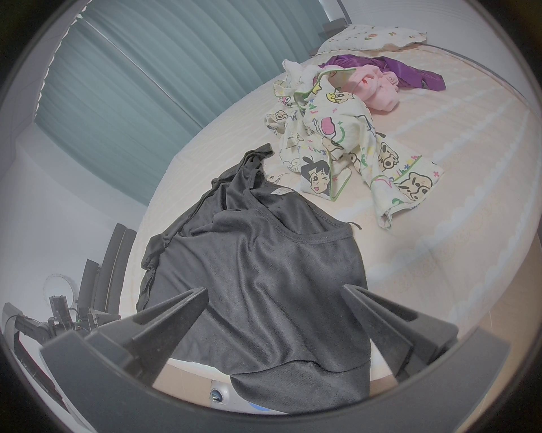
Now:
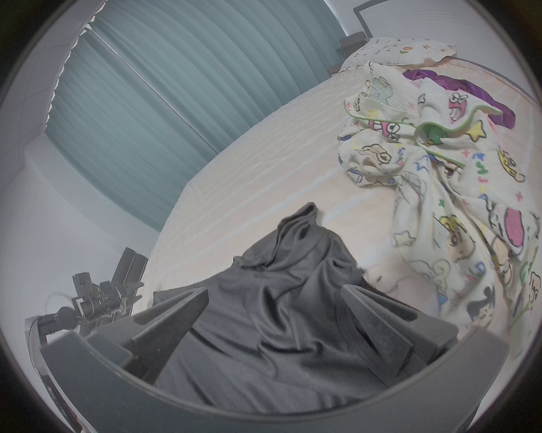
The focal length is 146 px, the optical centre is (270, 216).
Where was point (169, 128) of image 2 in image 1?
[157, 107]
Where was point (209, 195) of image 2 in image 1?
[193, 160]
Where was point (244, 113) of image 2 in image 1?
[227, 91]
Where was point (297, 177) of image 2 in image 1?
[250, 138]
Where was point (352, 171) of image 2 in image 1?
[269, 127]
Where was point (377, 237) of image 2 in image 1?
[276, 159]
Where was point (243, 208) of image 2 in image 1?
[215, 162]
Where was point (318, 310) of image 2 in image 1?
[235, 189]
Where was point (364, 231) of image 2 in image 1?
[272, 158]
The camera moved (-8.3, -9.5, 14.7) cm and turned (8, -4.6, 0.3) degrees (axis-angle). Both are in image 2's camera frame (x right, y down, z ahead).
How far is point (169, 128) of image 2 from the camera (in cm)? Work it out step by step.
In image 1: (157, 107)
Lens distortion: too large to triangulate
Depth by eye ≈ 109.4 cm
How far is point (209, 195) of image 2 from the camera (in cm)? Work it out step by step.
In image 1: (193, 160)
Lens distortion: too large to triangulate
Depth by eye ≈ 55.7 cm
